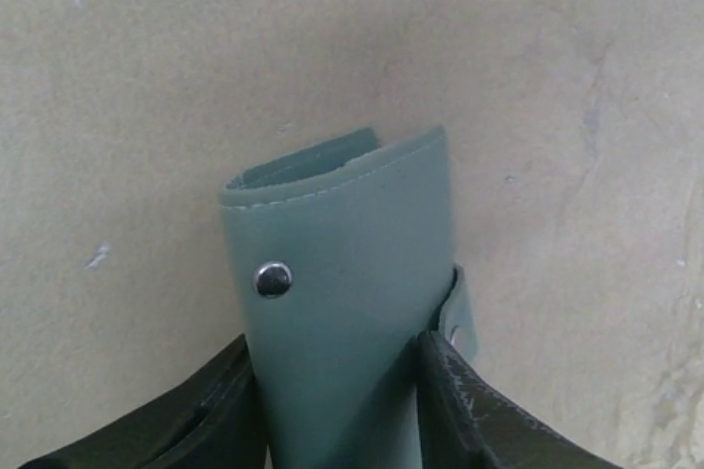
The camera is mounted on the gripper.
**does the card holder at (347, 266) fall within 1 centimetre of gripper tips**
no

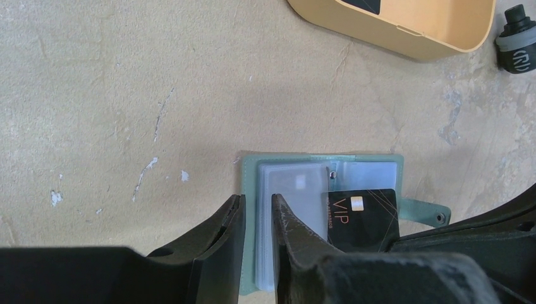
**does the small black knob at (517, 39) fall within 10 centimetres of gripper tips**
no

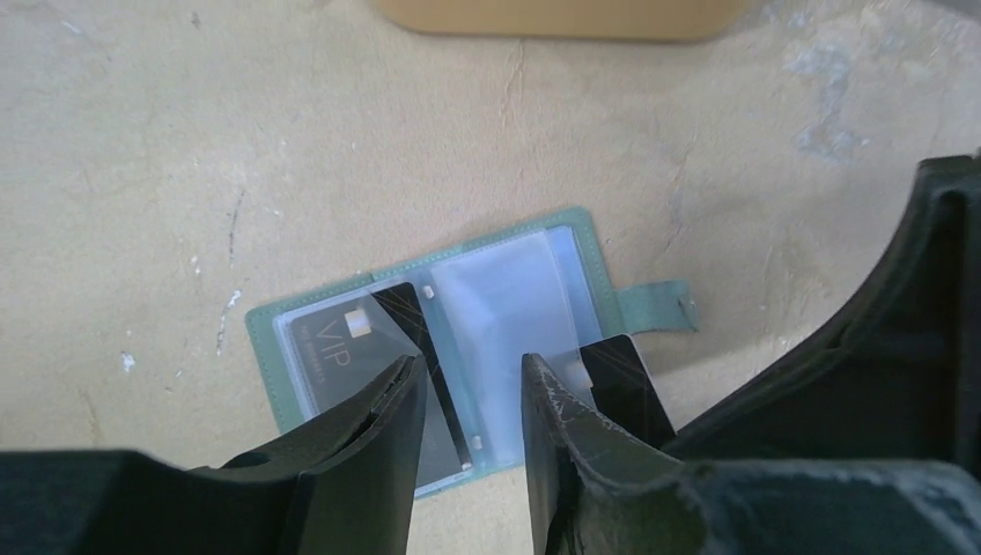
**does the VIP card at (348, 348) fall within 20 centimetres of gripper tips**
yes

